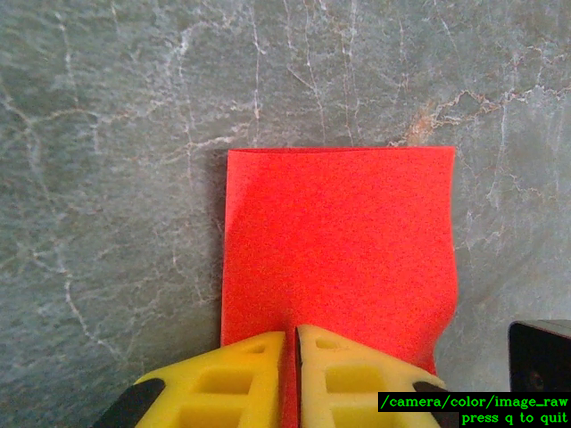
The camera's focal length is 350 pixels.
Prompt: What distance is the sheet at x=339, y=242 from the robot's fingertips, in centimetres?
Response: 3.1 cm

